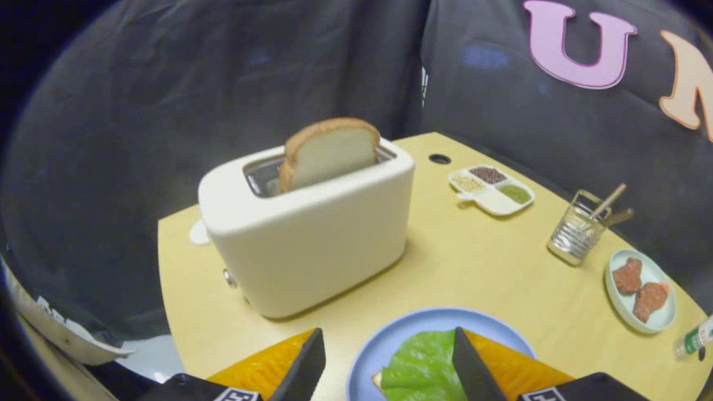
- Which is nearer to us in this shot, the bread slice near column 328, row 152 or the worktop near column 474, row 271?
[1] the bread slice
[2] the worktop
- [1] the bread slice
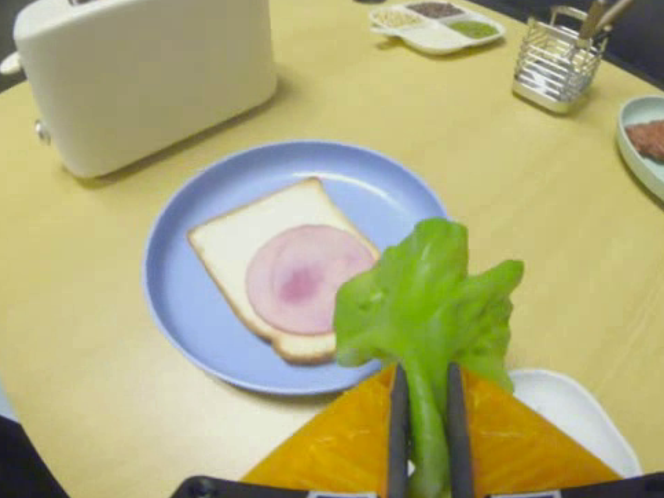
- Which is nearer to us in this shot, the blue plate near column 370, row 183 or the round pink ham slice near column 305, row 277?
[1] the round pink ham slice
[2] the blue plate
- [1] the round pink ham slice
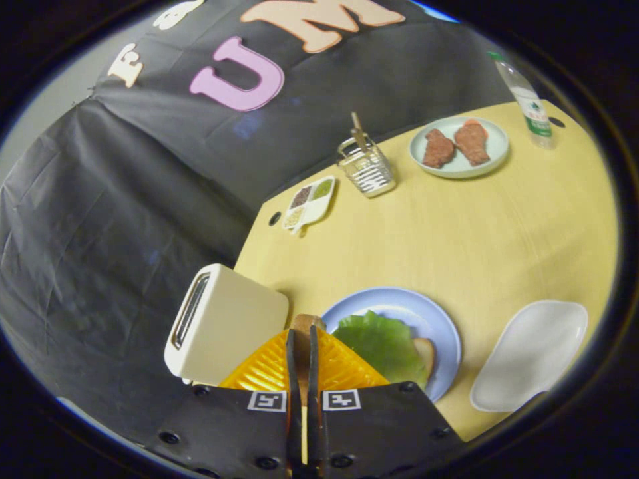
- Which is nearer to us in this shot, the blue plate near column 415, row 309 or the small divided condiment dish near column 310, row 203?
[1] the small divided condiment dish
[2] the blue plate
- [2] the blue plate
